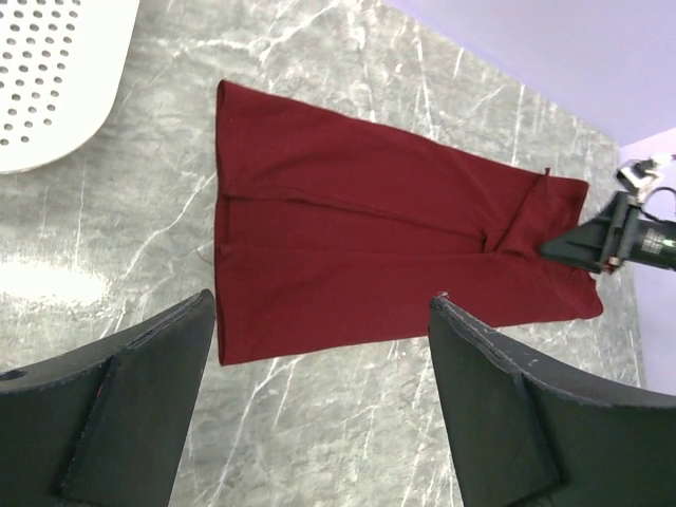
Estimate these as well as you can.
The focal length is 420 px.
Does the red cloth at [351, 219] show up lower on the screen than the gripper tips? No.
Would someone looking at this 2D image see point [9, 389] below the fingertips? Yes.
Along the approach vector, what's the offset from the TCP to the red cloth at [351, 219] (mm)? 232 mm from the fingertips.
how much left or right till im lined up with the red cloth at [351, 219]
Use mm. Approximately 18 mm to the right.
